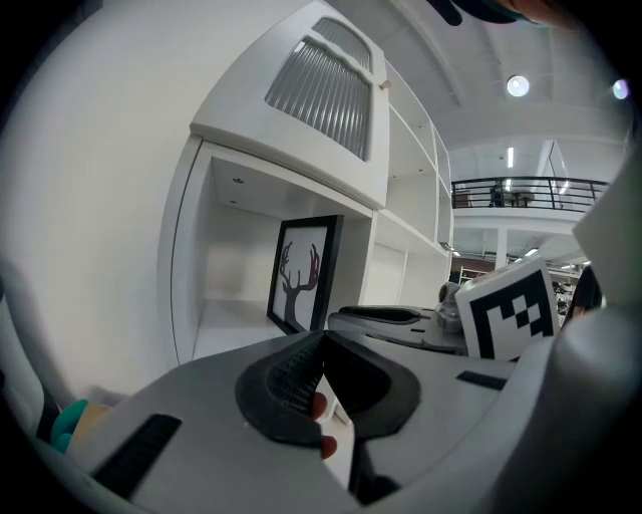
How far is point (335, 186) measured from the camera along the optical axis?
0.678ft

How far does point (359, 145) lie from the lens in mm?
220

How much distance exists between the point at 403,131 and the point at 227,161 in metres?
0.512

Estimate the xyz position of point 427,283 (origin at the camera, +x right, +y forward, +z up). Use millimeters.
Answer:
(601, 756, -155)

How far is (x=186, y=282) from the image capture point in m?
0.121

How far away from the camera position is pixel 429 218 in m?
0.522

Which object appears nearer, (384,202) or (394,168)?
(384,202)

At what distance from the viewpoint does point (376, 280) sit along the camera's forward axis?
72.0cm

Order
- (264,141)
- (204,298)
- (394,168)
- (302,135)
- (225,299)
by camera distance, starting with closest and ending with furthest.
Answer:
(264,141) < (302,135) < (204,298) < (225,299) < (394,168)

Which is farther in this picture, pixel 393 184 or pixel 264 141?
pixel 393 184

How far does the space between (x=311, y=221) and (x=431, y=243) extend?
0.485m

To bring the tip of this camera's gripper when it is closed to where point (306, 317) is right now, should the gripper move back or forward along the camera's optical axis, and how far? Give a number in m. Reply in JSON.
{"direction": "forward", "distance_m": 0.104}

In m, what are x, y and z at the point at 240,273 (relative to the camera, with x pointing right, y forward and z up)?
(-0.208, 0.355, -0.043)

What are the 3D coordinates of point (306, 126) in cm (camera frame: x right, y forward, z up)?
(-2.0, 15.6, 16.3)

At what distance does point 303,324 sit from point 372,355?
0.548ft

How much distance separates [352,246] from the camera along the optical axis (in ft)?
0.979

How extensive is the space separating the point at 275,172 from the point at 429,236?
59.4cm

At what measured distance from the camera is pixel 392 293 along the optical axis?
0.828m

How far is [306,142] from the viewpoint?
0.159 metres

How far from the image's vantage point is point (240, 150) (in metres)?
0.133

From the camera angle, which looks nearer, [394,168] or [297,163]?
[297,163]

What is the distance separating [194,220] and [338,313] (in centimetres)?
18.0

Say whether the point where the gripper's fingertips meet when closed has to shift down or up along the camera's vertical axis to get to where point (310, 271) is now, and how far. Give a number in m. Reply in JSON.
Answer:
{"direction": "up", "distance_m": 0.031}

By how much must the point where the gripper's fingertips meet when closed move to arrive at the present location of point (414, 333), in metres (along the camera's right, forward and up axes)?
(0.059, -0.017, -0.003)

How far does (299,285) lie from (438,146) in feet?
3.394

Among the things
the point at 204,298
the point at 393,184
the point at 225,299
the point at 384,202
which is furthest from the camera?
the point at 393,184

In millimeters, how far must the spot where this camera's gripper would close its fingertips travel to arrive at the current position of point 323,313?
93
